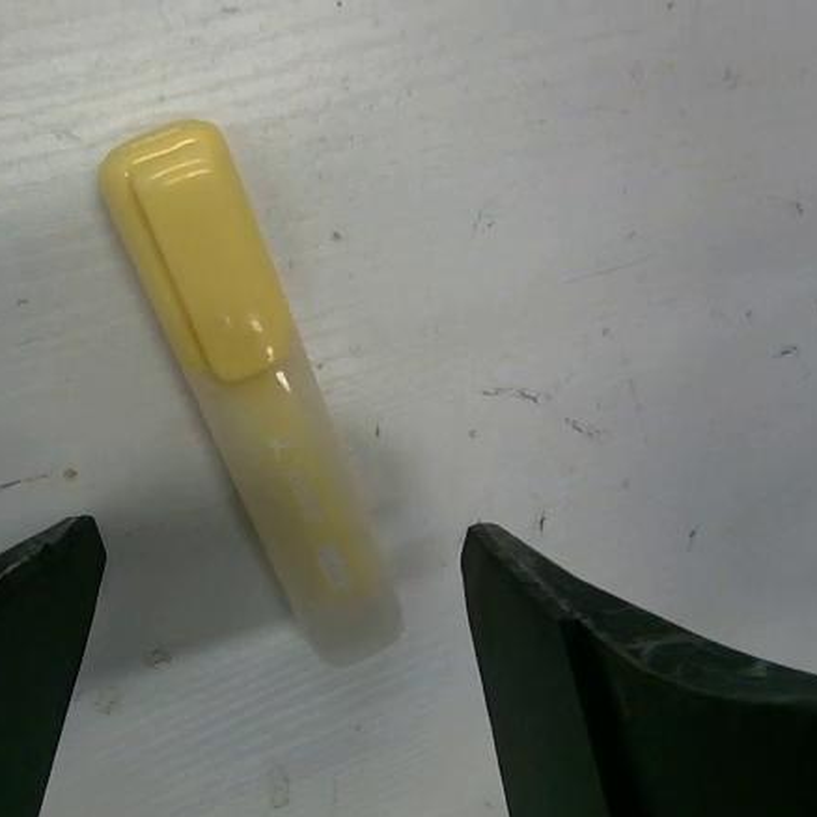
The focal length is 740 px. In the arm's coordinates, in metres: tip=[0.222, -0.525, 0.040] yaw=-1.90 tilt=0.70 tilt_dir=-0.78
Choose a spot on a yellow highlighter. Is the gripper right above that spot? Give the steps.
Yellow highlighter: pixel (172, 187)
Spot straight below the gripper: (266, 523)
Gap right in the picture ≈ -0.018 m
Gap up in the picture ≈ 0.068 m
Picture right, in the arm's axes = (cos(yaw), sin(yaw)) = (cos(-1.90), sin(-1.90)) = (-0.323, -0.946)
Picture up, in the arm's axes = (-sin(yaw), cos(yaw)) = (0.946, -0.323)
Move = gap right · picture right + gap up · picture up = -0.018 · (-0.323, -0.946) + 0.068 · (0.946, -0.323) = (0.070, -0.005) m
Target = tip + move = (0.222, -0.525) + (0.070, -0.005) = (0.292, -0.530) m
Distance to move = √(0.070² + (-0.005)²) = 0.070 m
Lined up (within 0.02 m)? 0.070 ≥ 0.02, so no
